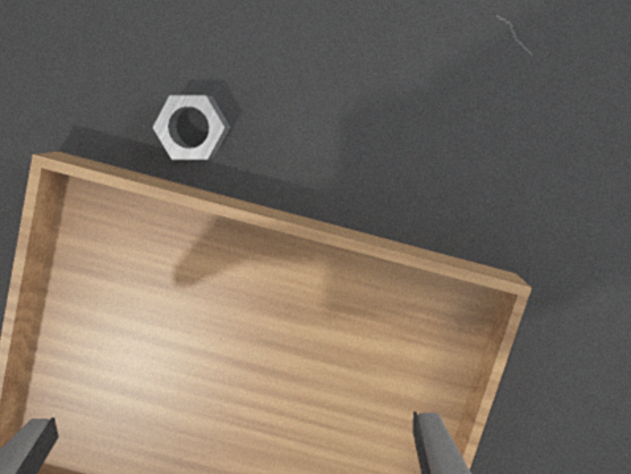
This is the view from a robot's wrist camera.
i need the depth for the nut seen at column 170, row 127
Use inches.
I'd estimate 7.8 inches.

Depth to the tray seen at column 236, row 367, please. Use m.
0.216 metres from the camera.

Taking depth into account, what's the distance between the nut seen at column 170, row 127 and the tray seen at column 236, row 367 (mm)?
Close to 83 millimetres.

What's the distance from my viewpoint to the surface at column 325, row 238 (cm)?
Depth: 19.1 centimetres.

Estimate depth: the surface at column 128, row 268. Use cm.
Roughly 21.1 centimetres from the viewpoint.

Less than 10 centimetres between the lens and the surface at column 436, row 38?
No

